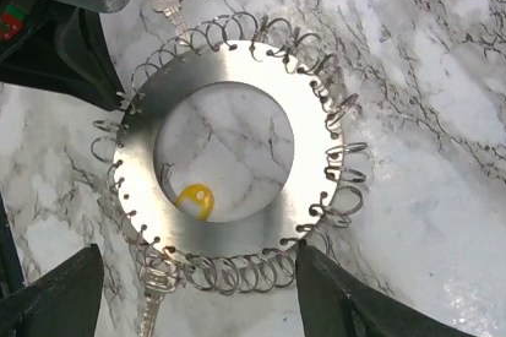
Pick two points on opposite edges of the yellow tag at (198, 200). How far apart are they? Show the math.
Actual size ≈ 2.2 cm
Opposite edges: (182, 192), (213, 207)
Size in pixels = sqrt((213 - 182)^2 + (207 - 192)^2) = 34 px
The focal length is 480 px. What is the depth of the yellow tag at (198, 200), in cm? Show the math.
Distance from the camera = focal length * actual size / size in pixels = 480 * 2.2 / 34 = 31.1 cm
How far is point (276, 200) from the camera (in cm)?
27.7
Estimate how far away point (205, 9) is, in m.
0.31
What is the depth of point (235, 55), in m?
0.30
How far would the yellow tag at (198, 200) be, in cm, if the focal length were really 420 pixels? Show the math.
Distance from the camera = focal length * actual size / size in pixels = 420 * 2.2 / 34 = 27.2 cm
